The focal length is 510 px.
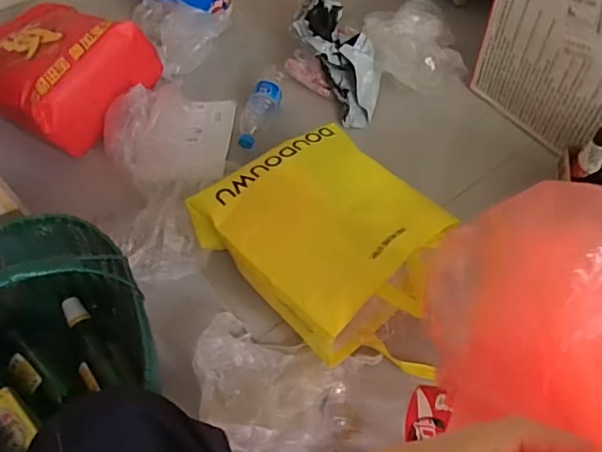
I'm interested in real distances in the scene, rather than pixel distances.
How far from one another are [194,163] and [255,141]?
134mm

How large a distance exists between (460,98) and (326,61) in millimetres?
479

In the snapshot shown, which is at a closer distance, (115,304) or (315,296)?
(315,296)

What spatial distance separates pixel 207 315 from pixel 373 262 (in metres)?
0.330

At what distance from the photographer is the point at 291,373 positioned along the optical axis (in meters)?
0.801

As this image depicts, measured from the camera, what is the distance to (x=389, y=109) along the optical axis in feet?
4.624

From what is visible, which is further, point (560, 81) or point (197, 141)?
point (197, 141)

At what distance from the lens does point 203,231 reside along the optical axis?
0.853m

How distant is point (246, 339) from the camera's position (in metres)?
0.841

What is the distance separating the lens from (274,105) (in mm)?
1090

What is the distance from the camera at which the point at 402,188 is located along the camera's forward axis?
0.820m

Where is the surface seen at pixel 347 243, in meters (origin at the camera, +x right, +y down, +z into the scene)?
(0.067, 0.024, 0.737)

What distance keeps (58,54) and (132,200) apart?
32.8 centimetres

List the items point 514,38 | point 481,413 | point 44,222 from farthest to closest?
point 514,38
point 44,222
point 481,413

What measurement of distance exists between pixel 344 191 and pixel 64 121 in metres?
0.568

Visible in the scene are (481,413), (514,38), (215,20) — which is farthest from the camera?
(215,20)

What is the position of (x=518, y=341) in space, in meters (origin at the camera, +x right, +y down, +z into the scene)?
(0.151, 0.080, 0.350)

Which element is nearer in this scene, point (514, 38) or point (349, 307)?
point (349, 307)

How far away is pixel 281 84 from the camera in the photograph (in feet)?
3.639

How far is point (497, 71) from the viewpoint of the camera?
1.044 meters

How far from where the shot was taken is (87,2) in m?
1.512

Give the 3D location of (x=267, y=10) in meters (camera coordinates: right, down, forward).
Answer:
(-0.099, -0.643, 1.526)

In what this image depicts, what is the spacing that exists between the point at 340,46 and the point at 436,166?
0.565 m
